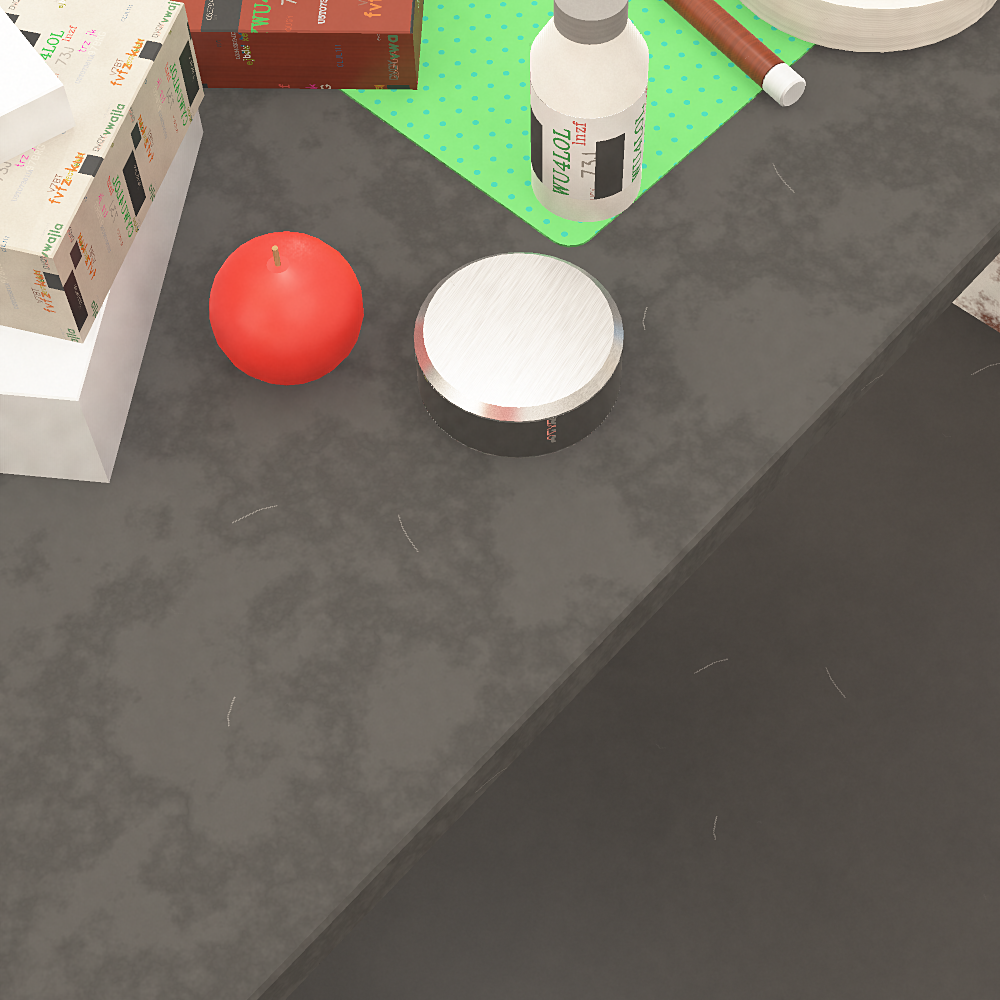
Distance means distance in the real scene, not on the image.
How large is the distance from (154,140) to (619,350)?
0.204 meters

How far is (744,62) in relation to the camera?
2.822ft

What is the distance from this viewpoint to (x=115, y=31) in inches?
28.99

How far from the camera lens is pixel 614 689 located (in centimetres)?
152.3

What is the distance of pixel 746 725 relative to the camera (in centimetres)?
150.4

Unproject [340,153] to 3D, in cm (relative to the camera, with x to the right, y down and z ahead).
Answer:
(-7.3, -15.8, 85.2)

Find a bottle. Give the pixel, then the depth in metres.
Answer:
(588, 110), 0.766 metres

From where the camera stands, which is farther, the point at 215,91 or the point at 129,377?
the point at 215,91

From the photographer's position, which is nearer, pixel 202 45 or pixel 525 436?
pixel 525 436

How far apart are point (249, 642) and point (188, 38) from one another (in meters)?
0.246

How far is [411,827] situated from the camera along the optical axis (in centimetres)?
68.2

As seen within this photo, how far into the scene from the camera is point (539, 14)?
0.894 metres

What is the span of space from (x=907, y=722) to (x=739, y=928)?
0.731ft

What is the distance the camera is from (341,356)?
76.4 cm

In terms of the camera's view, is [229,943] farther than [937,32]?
No

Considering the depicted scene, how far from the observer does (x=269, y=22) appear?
2.765 feet

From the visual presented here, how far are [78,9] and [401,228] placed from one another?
0.550 feet

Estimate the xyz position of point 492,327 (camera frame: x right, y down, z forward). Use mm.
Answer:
(-3, -70, 756)
